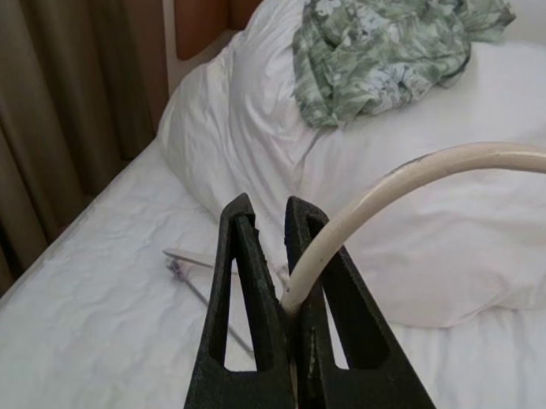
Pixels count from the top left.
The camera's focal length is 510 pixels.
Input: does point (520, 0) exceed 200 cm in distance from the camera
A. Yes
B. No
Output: B. No
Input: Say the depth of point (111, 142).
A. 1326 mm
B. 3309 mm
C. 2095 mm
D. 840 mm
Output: C. 2095 mm
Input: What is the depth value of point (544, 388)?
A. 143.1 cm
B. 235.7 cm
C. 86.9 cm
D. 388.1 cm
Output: C. 86.9 cm
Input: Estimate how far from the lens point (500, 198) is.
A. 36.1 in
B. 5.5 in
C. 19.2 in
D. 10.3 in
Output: A. 36.1 in
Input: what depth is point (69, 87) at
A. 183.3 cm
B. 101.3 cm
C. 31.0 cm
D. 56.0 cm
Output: A. 183.3 cm
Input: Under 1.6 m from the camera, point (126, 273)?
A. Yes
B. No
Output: A. Yes
